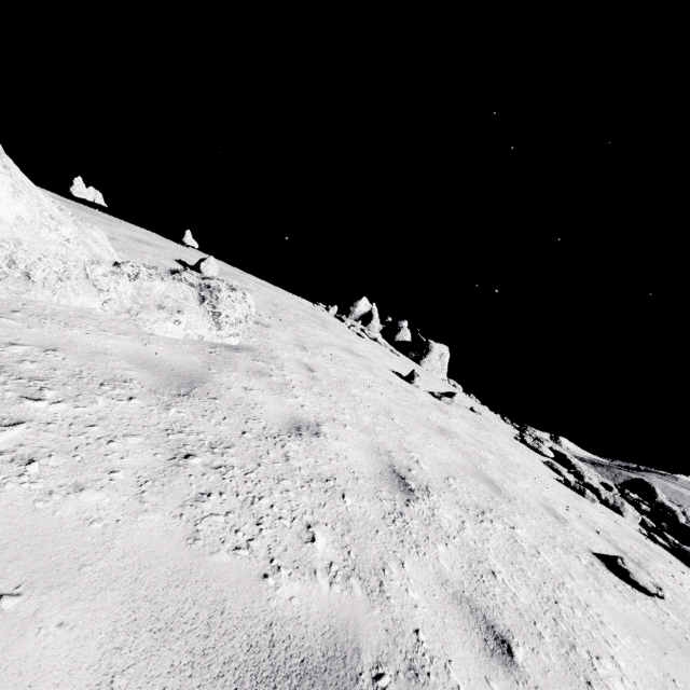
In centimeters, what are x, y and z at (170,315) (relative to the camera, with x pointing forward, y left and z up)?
(412, 208, 35)

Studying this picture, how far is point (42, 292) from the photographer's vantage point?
3350 mm

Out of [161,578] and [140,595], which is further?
[161,578]

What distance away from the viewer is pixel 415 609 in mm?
1799

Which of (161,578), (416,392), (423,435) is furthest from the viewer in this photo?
(416,392)

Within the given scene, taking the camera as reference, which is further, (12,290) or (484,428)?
(484,428)

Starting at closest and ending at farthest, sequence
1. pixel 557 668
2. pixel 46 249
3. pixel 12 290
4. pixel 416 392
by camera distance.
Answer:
pixel 557 668 → pixel 12 290 → pixel 46 249 → pixel 416 392

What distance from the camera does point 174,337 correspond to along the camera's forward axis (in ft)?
13.5

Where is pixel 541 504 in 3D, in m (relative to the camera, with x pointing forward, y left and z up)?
(5.18, -2.95, -2.39)

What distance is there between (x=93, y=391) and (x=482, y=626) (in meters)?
2.77

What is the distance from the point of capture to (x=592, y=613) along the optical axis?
2.66 metres

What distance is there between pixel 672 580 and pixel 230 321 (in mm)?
7204

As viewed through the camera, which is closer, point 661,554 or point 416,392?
point 661,554

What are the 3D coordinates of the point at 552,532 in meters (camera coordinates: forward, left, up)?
(4.12, -2.48, -2.23)

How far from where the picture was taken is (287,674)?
1.21m

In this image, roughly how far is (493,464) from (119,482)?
19.4 ft

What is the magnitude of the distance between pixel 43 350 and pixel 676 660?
528cm

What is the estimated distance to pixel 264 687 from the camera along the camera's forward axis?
3.76 feet

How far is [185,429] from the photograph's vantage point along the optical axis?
2395 mm

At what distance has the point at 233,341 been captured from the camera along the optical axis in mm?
4992

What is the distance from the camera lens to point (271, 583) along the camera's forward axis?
1536 millimetres

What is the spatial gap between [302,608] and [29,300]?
362 cm

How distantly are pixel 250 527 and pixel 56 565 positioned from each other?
2.66 feet
